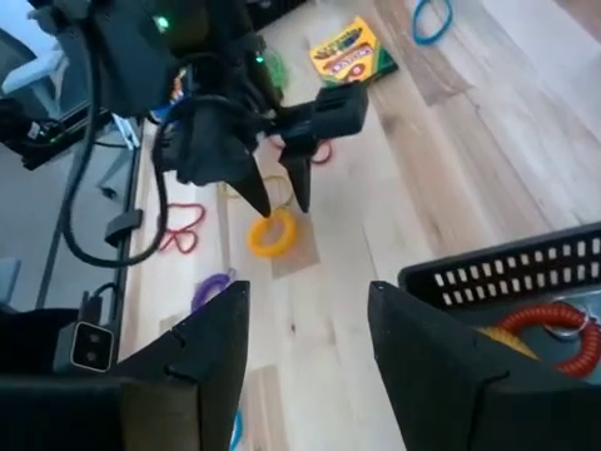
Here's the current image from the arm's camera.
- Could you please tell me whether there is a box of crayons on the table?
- Yes, there is a yellow and green crayon box on the table.
- Give me the difference in range between the spot at (x=576, y=69) and the spot at (x=572, y=285), the first being farther.
- approximately 7.8 cm
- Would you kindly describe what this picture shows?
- A black robot gripper reaches toward a yellow-orange ring on a wooden table, with colourful loops, a crayon box and a black basket around it, while another gripper's dark fingers appear in the foreground.
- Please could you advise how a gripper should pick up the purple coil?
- Close the fingers gently around one side of the coil and lift it slowly, so that it isn't stretched or dropped.
- Need the closer of the spot at (x=299, y=94) and the red coil seen at (x=546, y=326) to the camera.
- the red coil seen at (x=546, y=326)
